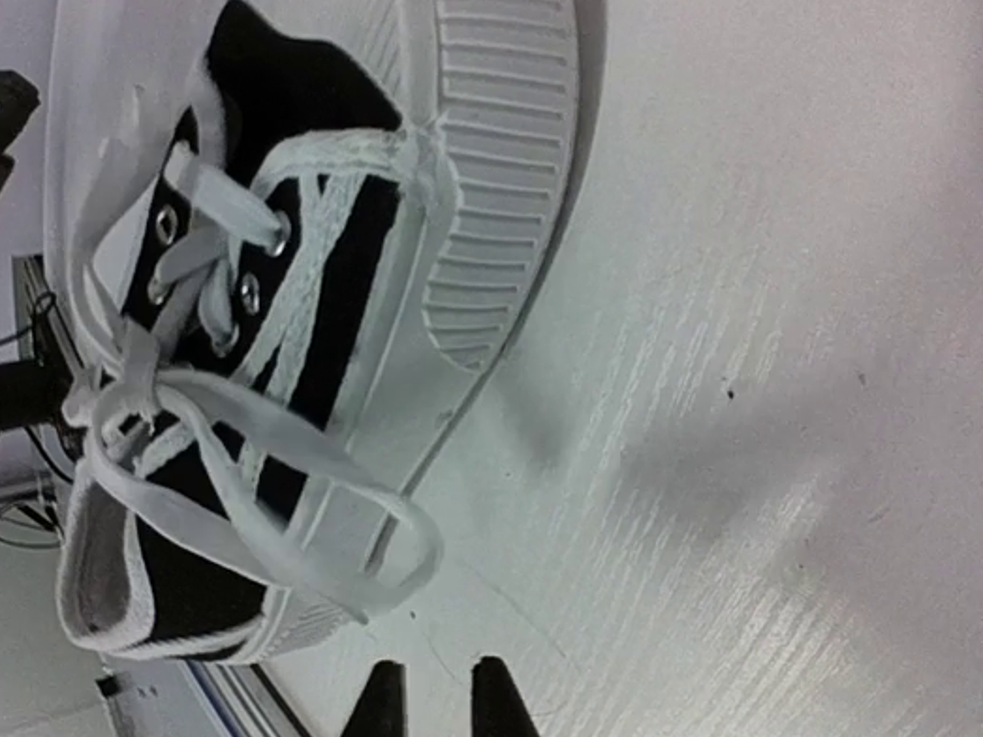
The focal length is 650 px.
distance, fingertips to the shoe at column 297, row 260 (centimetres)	7.7
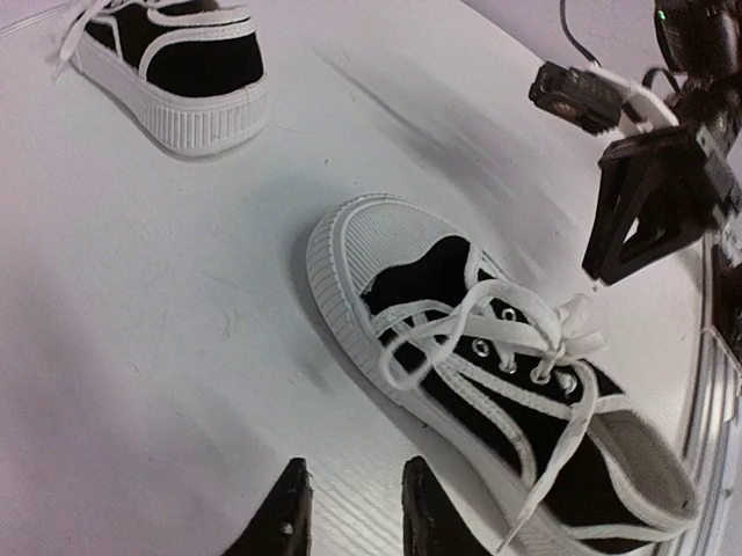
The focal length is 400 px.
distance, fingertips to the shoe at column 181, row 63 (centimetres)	20.5
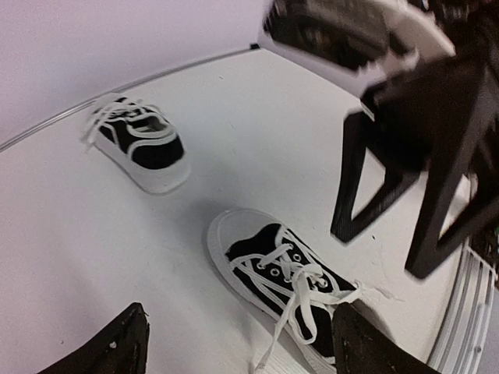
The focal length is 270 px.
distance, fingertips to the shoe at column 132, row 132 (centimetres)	28.3
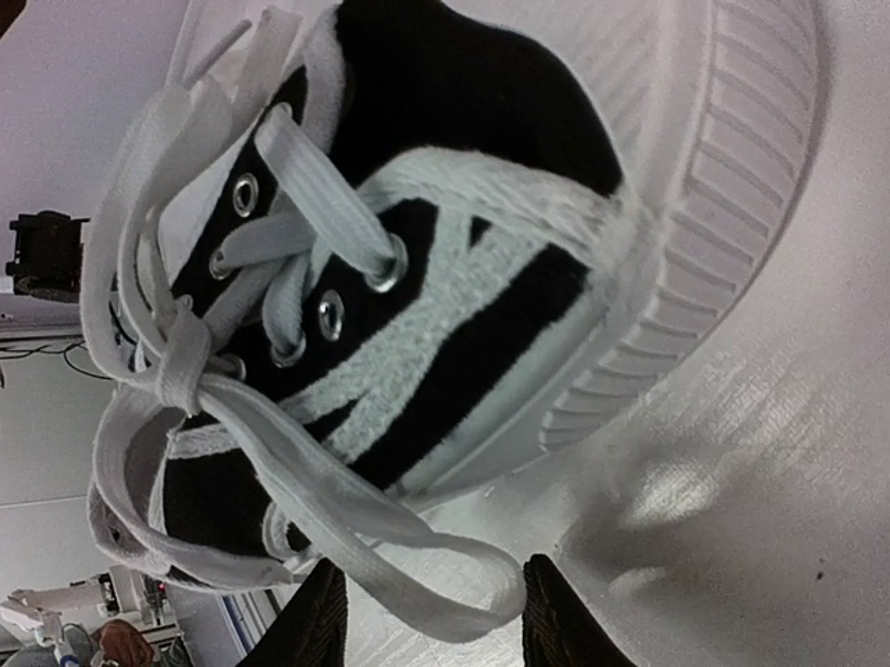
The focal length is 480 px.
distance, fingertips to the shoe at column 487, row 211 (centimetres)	7.7
